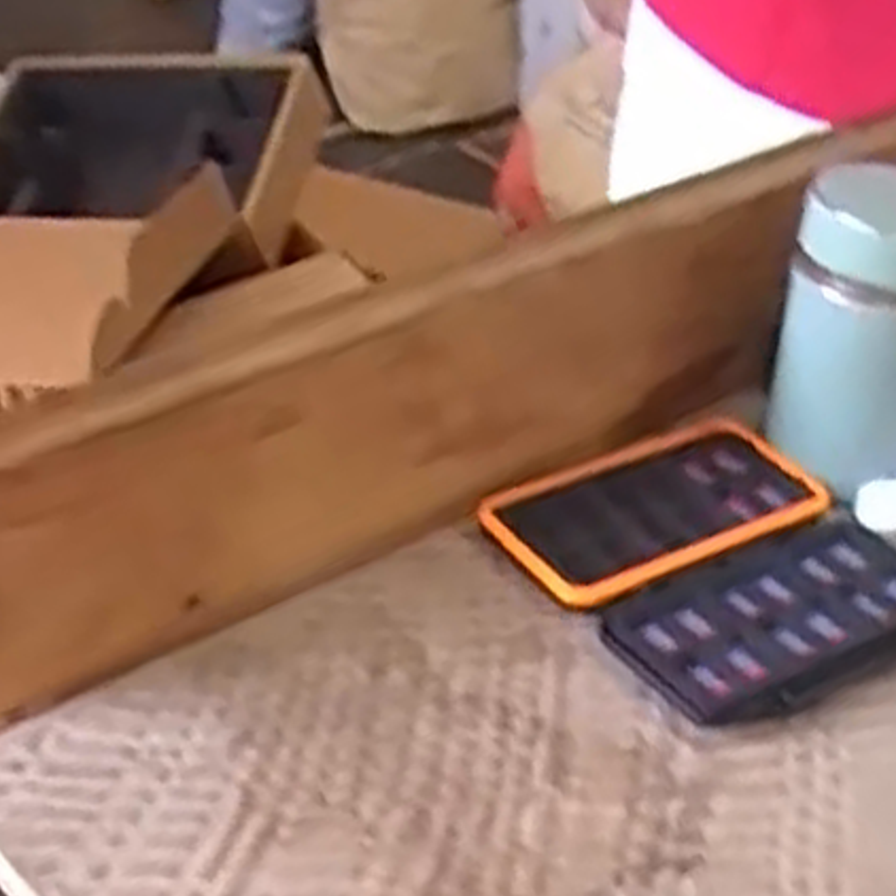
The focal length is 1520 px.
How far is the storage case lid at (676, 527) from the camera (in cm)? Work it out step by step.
Edge pixels: (517, 568), (789, 460)
Real size ≈ 11.4 cm
Apparent size = √((789 - 517)² + (568 - 460)²) = 293 px
Distance = focal length × real size / apparent size = 1520 × 11.4 / 293 = 59.1 cm
